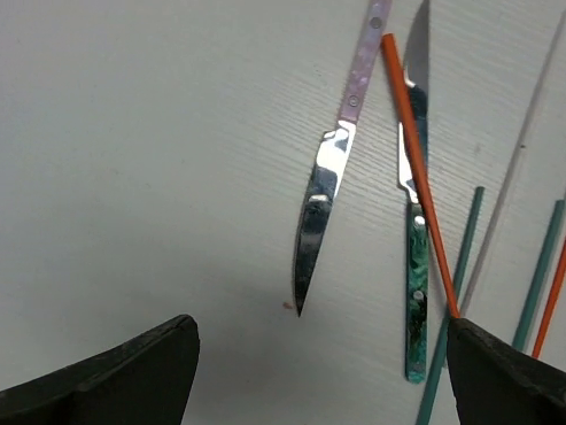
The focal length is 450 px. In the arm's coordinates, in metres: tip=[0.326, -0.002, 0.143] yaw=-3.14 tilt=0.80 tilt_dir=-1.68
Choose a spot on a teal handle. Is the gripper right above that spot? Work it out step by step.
Teal handle: pixel (418, 249)
Where the gripper would land: (306, 285)
Error right in the image ≈ 0.068 m
Error up in the image ≈ 0.022 m
Image right, in the arm's axes = (cos(yaw), sin(yaw)) = (cos(-3.14), sin(-3.14)) = (-1.000, -0.002)
Image up, in the arm's axes = (-sin(yaw), cos(yaw)) = (0.002, -1.000)
Move = error right * image right + error up * image up = 0.068 * (-1.000, -0.002) + 0.022 * (0.002, -1.000) = (-0.068, -0.022) m
Goal = tip + move = (0.326, -0.002) + (-0.068, -0.022) = (0.258, -0.024) m
Length of the move = sqrt((-0.068)^2 + (-0.022)^2) = 0.071 m
Lined up (within 0.02 m)? 0.071 >= 0.02, so no
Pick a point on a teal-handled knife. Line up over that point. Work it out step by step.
Teal-handled knife: pixel (418, 41)
Where the gripper would land: (306, 285)
Error right in the image ≈ 0.066 m
Error up in the image ≈ 0.145 m
Image right, in the arm's axes = (cos(yaw), sin(yaw)) = (cos(-3.14), sin(-3.14)) = (-1.000, -0.002)
Image up, in the arm's axes = (-sin(yaw), cos(yaw)) = (0.002, -1.000)
Move = error right * image right + error up * image up = 0.066 * (-1.000, -0.002) + 0.145 * (0.002, -1.000) = (-0.066, -0.145) m
Goal = tip + move = (0.326, -0.002) + (-0.066, -0.145) = (0.260, -0.147) m
Length of the move = sqrt((-0.066)^2 + (-0.145)^2) = 0.159 m
Lined up to begin with (within 0.02 m)? 0.159 >= 0.02, so no
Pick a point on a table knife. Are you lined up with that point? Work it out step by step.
Table knife: pixel (336, 143)
Where the gripper would land: (306, 285)
Error right in the image ≈ 0.018 m
Error up in the image ≈ 0.086 m
Image right, in the arm's axes = (cos(yaw), sin(yaw)) = (cos(-3.14), sin(-3.14)) = (-1.000, -0.002)
Image up, in the arm's axes = (-sin(yaw), cos(yaw)) = (0.002, -1.000)
Move = error right * image right + error up * image up = 0.018 * (-1.000, -0.002) + 0.086 * (0.002, -1.000) = (-0.018, -0.086) m
Goal = tip + move = (0.326, -0.002) + (-0.018, -0.086) = (0.308, -0.088) m
Length of the move = sqrt((-0.018)^2 + (-0.086)^2) = 0.088 m
Lined up (within 0.02 m)? 0.088 >= 0.02, so no
